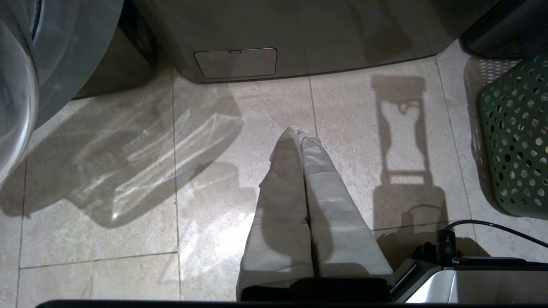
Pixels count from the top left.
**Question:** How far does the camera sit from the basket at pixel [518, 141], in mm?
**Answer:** approximately 550 millimeters

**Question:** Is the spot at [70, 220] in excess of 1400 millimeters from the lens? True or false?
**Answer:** false

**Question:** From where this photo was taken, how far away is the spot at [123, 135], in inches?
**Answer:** approximately 25.2 inches

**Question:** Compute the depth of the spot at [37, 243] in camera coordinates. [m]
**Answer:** approximately 0.592 meters

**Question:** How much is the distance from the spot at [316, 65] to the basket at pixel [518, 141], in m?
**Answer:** approximately 0.436 meters

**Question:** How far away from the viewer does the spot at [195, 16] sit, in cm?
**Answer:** approximately 43.2 centimeters

